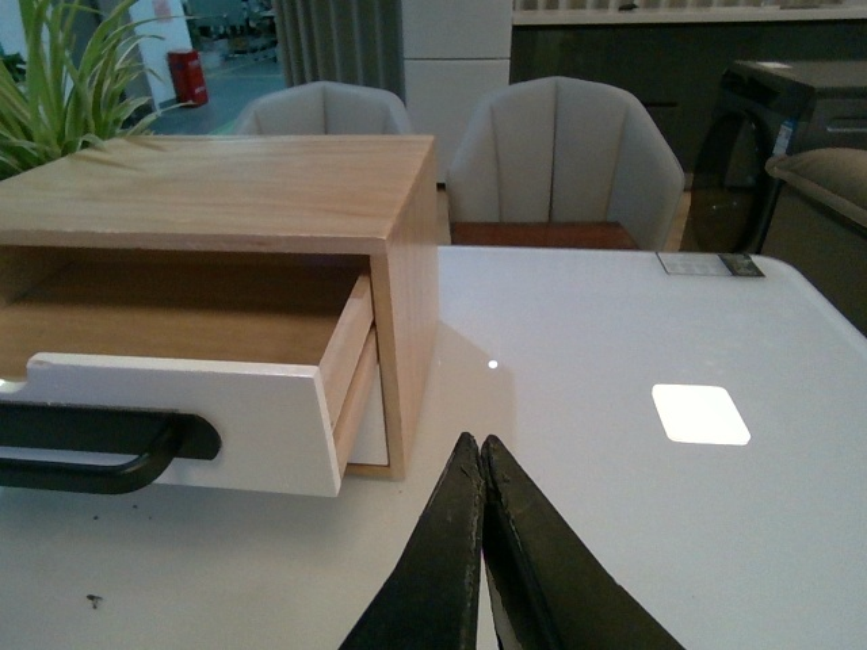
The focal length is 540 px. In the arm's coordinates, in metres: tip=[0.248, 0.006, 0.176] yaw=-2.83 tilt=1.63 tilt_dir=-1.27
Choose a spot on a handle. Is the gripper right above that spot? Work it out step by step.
Handle: pixel (44, 474)
Where the gripper would land: below the image
Offset right in the image ≈ -0.184 m
Offset up in the image ≈ 0.105 m
Image right, in the arm's axes = (cos(yaw), sin(yaw)) = (cos(-2.83), sin(-2.83)) = (-0.952, -0.307)
Image up, in the arm's axes = (-sin(yaw), cos(yaw)) = (0.307, -0.952)
Move = offset right × image right + offset up × image up = -0.184 × (-0.952, -0.307) + 0.105 × (0.307, -0.952) = (0.207, -0.043) m
Target = tip + move = (0.248, 0.006) + (0.207, -0.043) = (0.455, -0.037) m
Distance to move = √(0.207² + (-0.043)²) = 0.211 m
Lined up (within 0.02 m)? 0.211 ≥ 0.02, so no
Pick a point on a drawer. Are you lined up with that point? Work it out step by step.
Drawer: pixel (258, 344)
Where the gripper would land: below the image
Offset right in the image ≈ -0.134 m
Offset up in the image ≈ 0.257 m
Image right, in the arm's axes = (cos(yaw), sin(yaw)) = (cos(-2.83), sin(-2.83)) = (-0.952, -0.307)
Image up, in the arm's axes = (-sin(yaw), cos(yaw)) = (0.307, -0.952)
Move = offset right × image right + offset up × image up = -0.134 × (-0.952, -0.307) + 0.257 × (0.307, -0.952) = (0.206, -0.204) m
Target = tip + move = (0.248, 0.006) + (0.206, -0.204) = (0.454, -0.198) m
Distance to move = √(0.206² + (-0.204)²) = 0.290 m
Lined up (within 0.02 m)? 0.290 ≥ 0.02, so no
